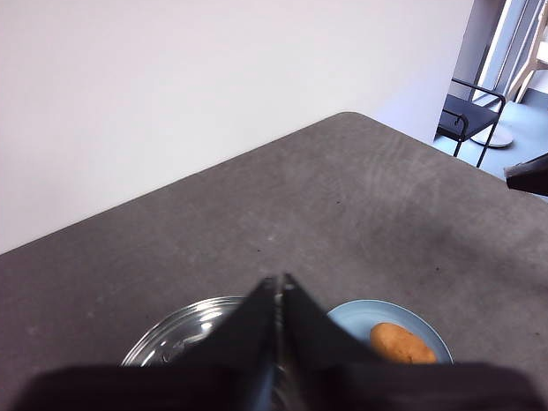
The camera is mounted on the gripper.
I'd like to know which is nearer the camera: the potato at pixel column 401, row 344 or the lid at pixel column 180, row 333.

The lid.

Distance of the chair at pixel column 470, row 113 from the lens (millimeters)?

2047 mm.

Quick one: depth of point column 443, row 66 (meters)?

1.506 m.

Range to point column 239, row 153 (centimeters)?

101.5 cm.

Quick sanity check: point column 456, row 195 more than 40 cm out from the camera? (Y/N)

Y.

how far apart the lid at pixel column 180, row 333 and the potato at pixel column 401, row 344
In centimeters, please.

29.4 cm.

